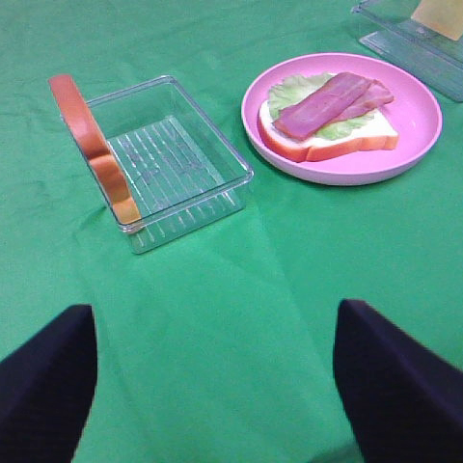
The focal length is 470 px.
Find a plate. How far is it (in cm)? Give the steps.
Position in the image: (415, 115)
Edges: (242, 119), (442, 119)
Size in the image = 442 - 242 = 200 px
Physical size: about 20.8 cm
Depth = focal length * physical size / size in the image = 470 * 20.8 / 200 = 48.9 cm
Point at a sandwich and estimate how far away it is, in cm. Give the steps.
Position in the image: (323, 116)
Edges: (257, 121), (381, 112)
Size in the image = sqrt((381 - 257)^2 + (121 - 112)^2) = 124 px
Physical size: about 13.4 cm
Depth = focal length * physical size / size in the image = 470 * 13.4 / 124 = 50.8 cm
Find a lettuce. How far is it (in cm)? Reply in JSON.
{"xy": [295, 87], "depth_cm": 55.4}
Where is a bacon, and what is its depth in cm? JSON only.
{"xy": [299, 120], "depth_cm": 50.1}
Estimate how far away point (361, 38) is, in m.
0.665
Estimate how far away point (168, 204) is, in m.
0.481
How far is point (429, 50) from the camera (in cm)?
57.0
